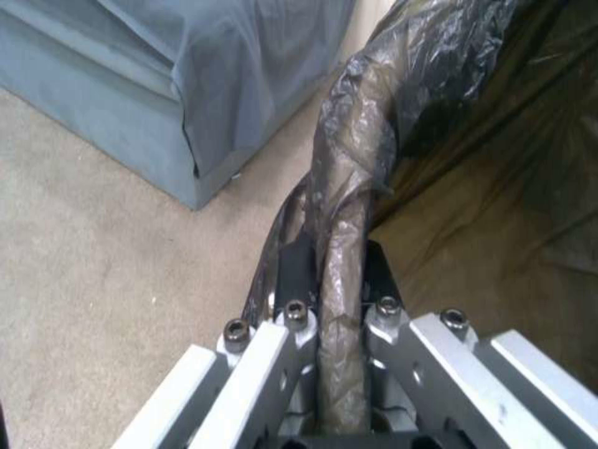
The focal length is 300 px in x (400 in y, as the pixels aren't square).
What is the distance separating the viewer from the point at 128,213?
56.4 centimetres

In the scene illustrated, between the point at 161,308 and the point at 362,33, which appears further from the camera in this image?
the point at 362,33

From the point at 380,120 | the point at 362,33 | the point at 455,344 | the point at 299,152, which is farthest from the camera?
the point at 362,33

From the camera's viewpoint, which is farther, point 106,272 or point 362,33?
point 362,33

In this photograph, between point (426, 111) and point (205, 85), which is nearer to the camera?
point (426, 111)

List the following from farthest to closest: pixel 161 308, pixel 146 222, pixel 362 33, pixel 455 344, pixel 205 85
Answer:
1. pixel 362 33
2. pixel 146 222
3. pixel 161 308
4. pixel 205 85
5. pixel 455 344

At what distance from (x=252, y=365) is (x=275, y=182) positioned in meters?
0.62

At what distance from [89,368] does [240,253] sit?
0.845ft

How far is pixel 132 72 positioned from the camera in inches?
16.89

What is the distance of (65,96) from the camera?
0.60 m

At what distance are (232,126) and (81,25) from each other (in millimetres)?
239

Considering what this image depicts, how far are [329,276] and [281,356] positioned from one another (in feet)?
0.09

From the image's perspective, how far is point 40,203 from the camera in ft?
1.77

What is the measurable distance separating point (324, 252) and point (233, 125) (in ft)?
1.30

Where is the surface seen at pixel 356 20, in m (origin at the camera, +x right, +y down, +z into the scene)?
(0.200, -0.531, 1.038)

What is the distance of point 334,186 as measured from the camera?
0.369ft

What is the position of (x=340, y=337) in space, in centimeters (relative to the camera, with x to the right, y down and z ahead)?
(1.3, 2.6, 9.6)

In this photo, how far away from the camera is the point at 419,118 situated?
125 mm

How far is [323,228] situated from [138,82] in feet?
1.41

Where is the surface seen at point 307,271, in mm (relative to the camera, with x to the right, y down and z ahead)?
(3, 13, 117)

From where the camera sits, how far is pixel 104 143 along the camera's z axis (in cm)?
61.8

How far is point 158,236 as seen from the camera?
1.797ft

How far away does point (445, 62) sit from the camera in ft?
0.39
